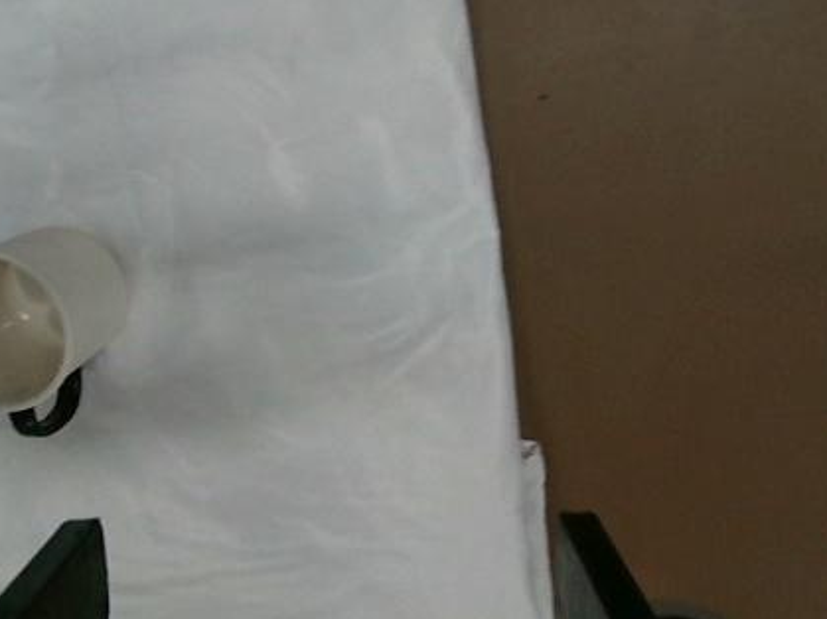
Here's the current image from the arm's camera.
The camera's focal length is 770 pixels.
tcp to the cloth at [243, 71] along the approach axis, how far
Tell me briefly.
Something like 33.2 cm.
Along the line the hand is pointing, how far ahead of the fingertips does the mug at [14, 318] lie? Tell me briefly.
The mug at [14, 318]: 33.4 cm.
In gripper terms, how much left/right and up/down until the tool tip points at the cloth at [243, 71]? Tell me briefly.
Shift 7.4 cm to the left and 13.5 cm up.
Lateral offset, tool tip to the mug at [14, 318]? Tell me briefly.
Looks like 22.7 cm to the left.
